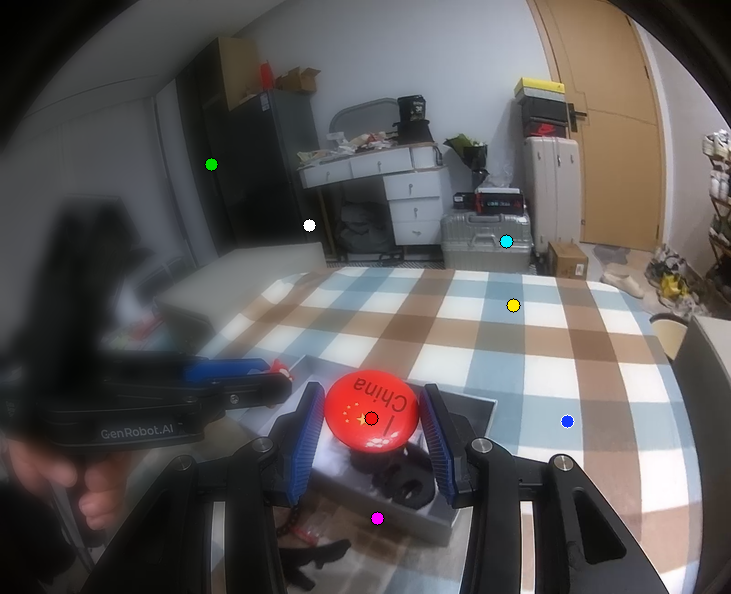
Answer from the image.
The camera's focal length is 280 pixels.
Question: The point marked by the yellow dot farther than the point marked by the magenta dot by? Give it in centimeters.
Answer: 22.0 cm

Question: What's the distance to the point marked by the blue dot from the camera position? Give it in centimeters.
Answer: 20.6 cm

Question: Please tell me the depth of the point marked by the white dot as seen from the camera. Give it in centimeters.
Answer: 200.4 cm

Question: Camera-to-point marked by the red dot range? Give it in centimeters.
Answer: 11.4 cm

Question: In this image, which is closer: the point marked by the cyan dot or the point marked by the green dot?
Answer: the point marked by the cyan dot

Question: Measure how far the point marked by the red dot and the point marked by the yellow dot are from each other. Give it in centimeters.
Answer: 34.9 cm

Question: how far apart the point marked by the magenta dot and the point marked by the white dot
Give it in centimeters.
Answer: 207.8 cm

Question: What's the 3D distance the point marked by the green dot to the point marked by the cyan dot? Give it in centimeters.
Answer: 251.2 cm

